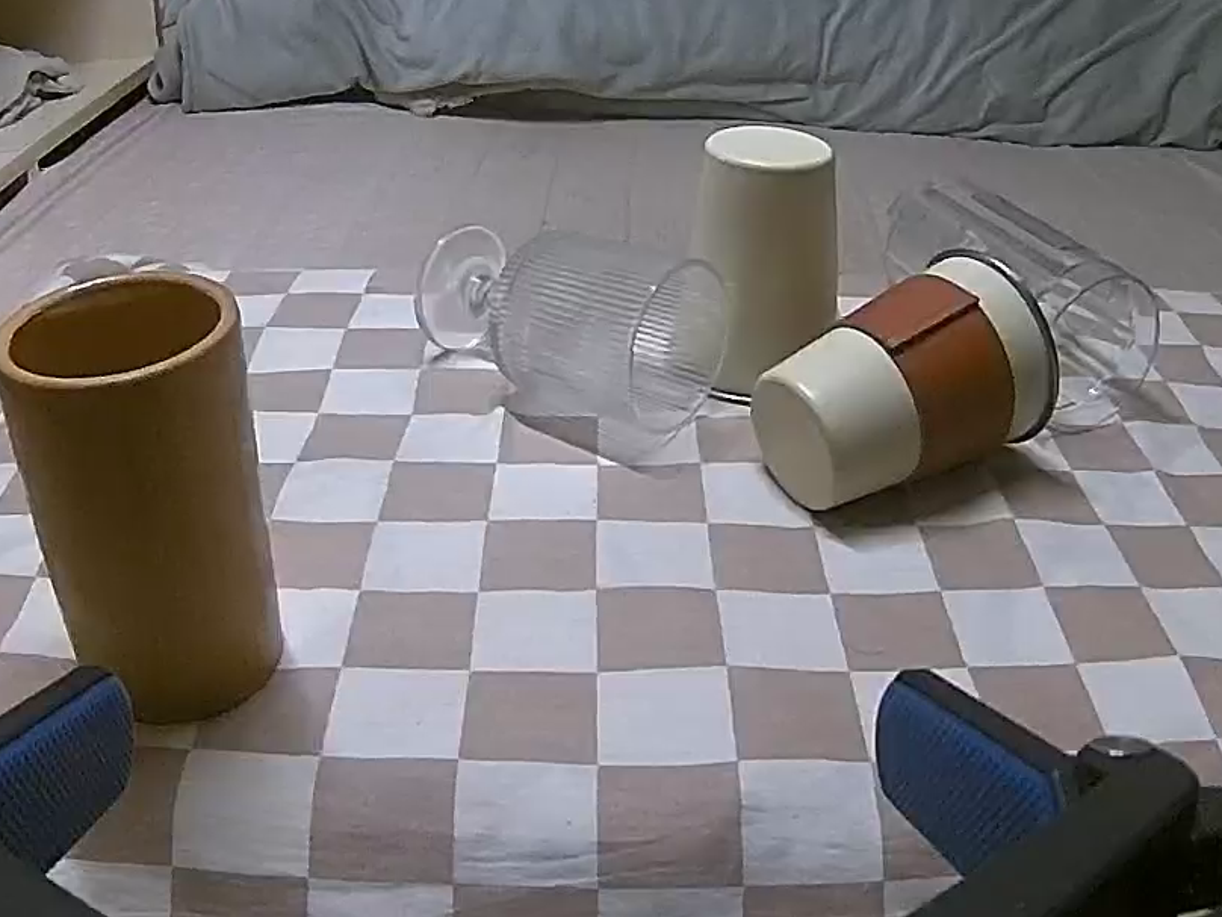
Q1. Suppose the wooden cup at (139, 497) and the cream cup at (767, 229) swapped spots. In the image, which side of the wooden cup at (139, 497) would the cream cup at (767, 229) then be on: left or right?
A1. left

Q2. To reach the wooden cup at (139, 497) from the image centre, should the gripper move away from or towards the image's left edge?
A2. towards

